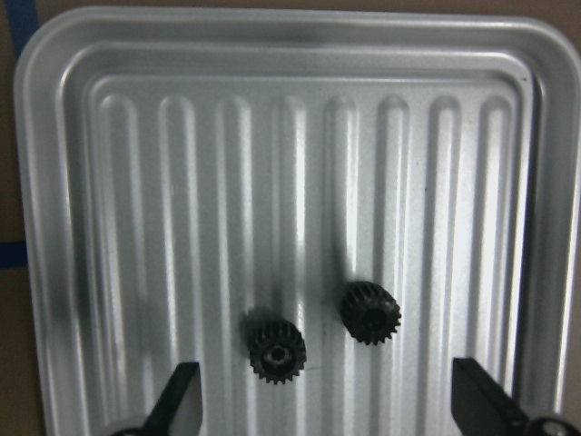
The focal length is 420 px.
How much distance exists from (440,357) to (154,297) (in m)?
0.118

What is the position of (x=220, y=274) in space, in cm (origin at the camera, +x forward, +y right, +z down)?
(16.2, -2.8, 2.2)

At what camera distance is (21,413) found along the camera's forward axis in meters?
0.164

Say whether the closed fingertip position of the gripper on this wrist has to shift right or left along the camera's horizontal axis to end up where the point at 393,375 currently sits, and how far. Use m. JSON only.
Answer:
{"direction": "right", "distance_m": 0.030}

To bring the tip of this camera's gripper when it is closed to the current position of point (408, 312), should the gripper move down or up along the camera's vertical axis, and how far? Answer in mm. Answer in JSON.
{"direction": "up", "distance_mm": 19}

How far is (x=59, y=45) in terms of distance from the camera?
13.7 cm

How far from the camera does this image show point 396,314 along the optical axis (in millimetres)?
159

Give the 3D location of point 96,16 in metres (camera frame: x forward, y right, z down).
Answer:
(0.135, -0.063, -0.064)

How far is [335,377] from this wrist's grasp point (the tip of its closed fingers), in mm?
15

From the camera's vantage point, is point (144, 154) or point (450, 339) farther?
point (450, 339)

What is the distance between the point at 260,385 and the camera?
0.556 feet

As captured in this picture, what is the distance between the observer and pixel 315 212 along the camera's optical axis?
16.1 cm

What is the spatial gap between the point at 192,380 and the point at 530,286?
138 mm

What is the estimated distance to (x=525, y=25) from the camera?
0.488 feet

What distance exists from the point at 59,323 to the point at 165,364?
0.042 meters

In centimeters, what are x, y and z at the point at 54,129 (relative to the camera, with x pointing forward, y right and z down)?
(14.5, -8.2, -3.1)

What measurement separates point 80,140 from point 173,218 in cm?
4.2

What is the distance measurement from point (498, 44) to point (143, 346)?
0.177 metres

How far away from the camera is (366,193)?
0.162 m

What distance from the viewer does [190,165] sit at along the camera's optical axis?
0.155m

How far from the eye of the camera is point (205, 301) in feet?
0.533

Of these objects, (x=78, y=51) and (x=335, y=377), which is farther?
(x=335, y=377)

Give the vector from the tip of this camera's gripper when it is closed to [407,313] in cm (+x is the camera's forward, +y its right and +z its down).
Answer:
(1.1, 3.5, -1.9)

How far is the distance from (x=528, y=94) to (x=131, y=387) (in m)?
0.192
